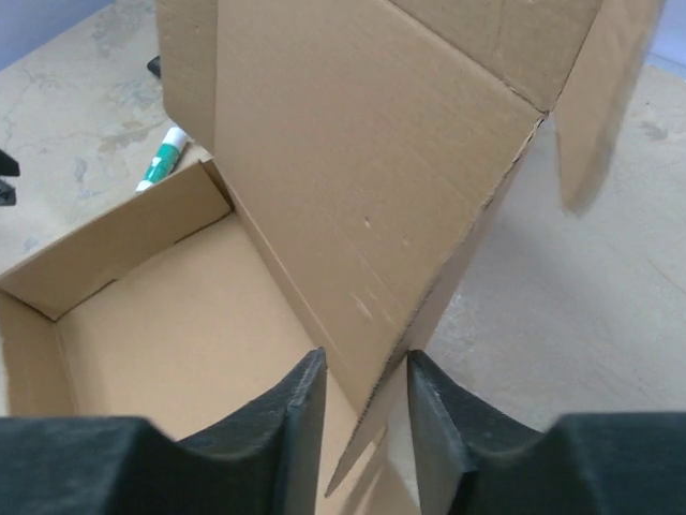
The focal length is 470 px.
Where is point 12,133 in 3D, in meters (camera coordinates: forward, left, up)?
(0.579, 0.395, 0.148)

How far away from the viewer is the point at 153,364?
36.7 cm

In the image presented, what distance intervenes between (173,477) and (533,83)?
124mm

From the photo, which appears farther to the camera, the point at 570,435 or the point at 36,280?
the point at 36,280

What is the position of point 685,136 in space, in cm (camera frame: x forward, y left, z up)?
(36.1, -28.1, 9.9)

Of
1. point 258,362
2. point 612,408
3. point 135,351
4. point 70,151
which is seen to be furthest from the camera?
point 70,151

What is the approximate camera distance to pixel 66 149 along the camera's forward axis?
1.765 ft

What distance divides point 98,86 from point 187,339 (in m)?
0.394

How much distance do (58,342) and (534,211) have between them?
40.3 cm

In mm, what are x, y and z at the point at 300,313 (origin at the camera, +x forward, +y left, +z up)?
(338, 30, -41)

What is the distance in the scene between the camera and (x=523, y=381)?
0.296 m

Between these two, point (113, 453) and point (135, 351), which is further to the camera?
point (135, 351)

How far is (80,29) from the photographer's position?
0.677 metres

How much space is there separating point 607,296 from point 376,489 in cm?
20.2

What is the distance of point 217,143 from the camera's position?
1.176 feet

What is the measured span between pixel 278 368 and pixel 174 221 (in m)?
0.163

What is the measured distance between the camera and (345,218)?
22.3 centimetres

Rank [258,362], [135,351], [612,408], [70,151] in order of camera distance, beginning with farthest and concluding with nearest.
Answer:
1. [70,151]
2. [135,351]
3. [258,362]
4. [612,408]

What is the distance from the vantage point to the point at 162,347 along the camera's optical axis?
14.70 inches

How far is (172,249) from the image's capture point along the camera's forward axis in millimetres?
424

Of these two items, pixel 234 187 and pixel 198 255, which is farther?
pixel 198 255

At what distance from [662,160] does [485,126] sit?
0.306 meters

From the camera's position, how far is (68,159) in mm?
528
